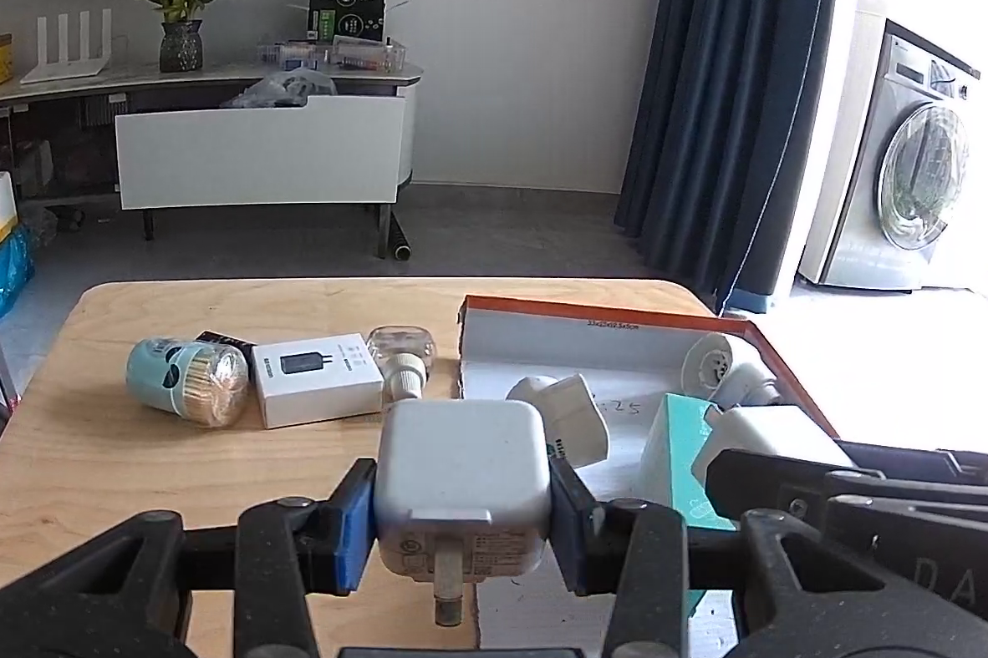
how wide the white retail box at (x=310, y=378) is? about 7.5 cm
